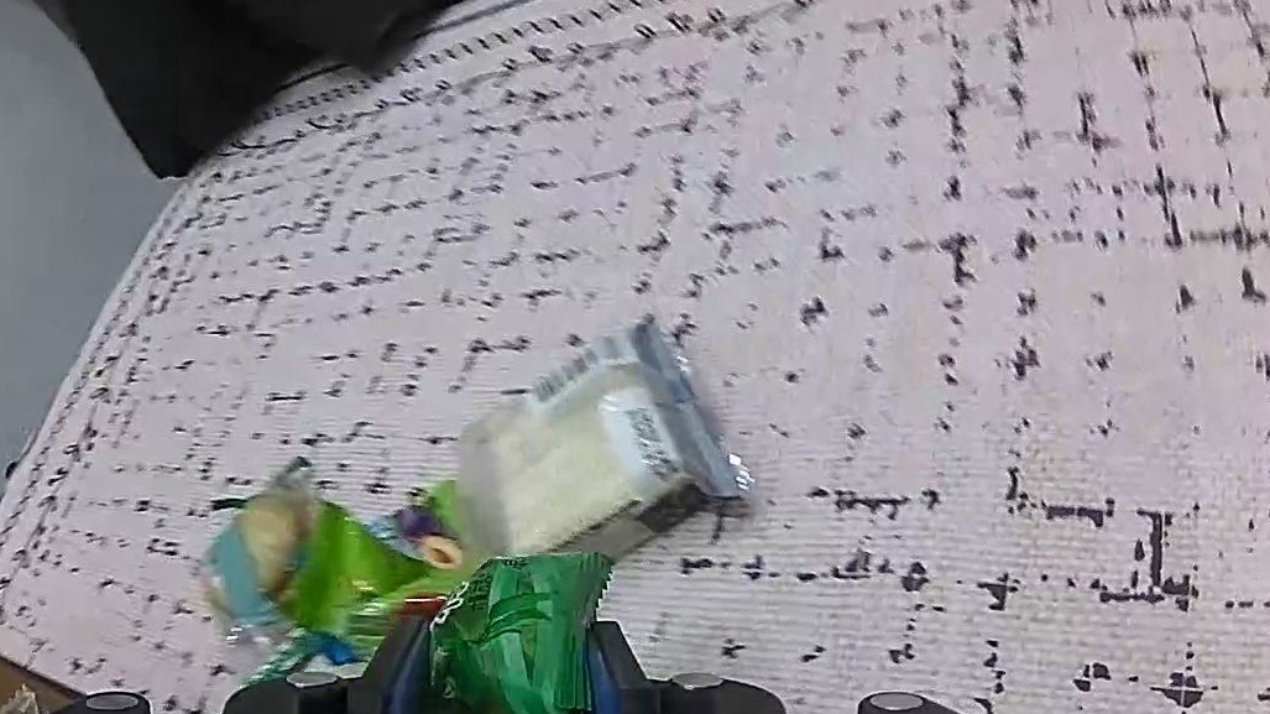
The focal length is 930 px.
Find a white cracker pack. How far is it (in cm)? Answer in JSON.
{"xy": [589, 457], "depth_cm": 22.8}
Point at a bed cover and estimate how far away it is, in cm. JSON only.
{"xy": [1040, 246], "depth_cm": 20.9}
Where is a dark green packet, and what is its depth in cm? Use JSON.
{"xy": [502, 692], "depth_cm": 12.7}
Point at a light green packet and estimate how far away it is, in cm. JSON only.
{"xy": [348, 568], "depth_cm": 23.1}
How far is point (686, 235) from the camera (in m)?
0.29
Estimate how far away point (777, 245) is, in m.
0.27
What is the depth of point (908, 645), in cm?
17.7
